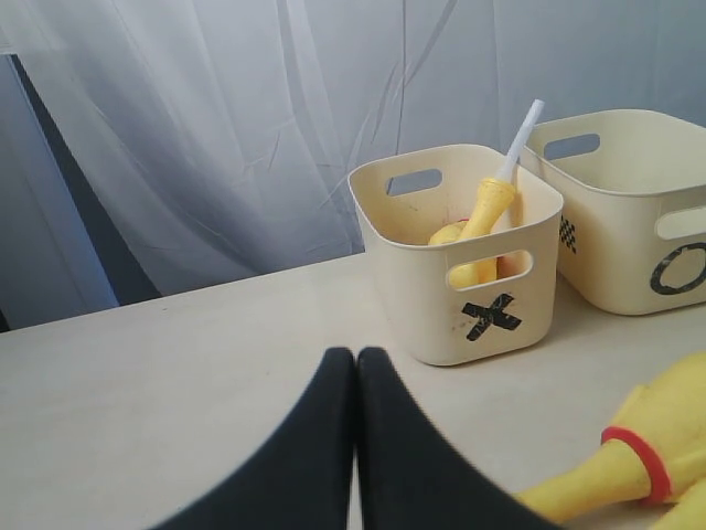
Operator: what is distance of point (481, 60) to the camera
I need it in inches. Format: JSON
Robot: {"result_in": 33}
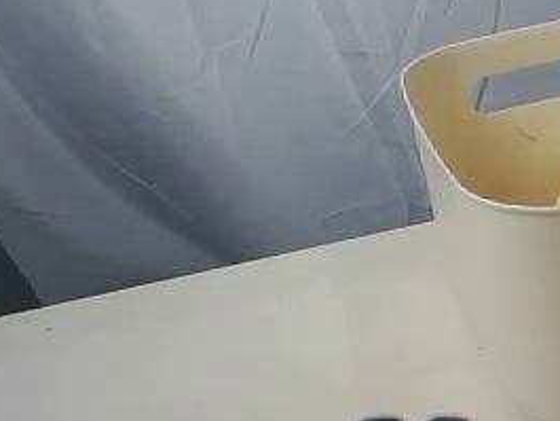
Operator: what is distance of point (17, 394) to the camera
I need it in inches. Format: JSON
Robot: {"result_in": 27}
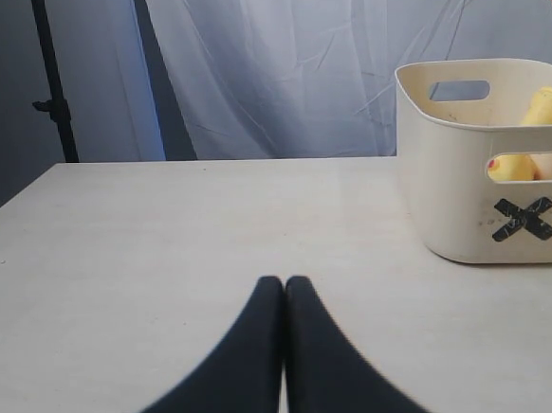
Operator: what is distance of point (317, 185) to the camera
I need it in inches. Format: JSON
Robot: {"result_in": 25}
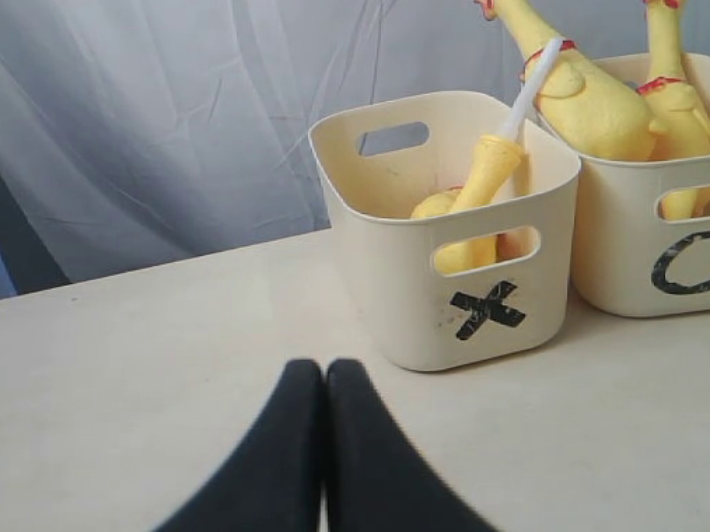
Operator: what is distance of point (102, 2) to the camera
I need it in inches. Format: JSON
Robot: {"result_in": 31}
